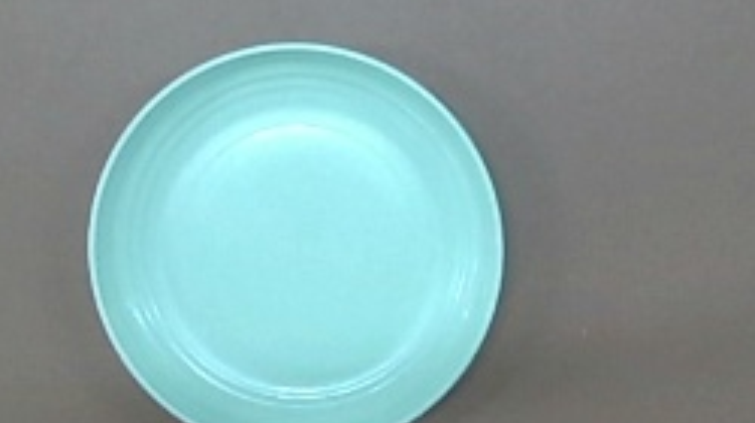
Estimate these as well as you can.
the depth at the green plate at pixel (294,225)? Report lengths in inches.
Answer:
22.7
Any idea how wide the green plate at pixel (294,225) is? Report lengths in inches.
Answer:
7.7
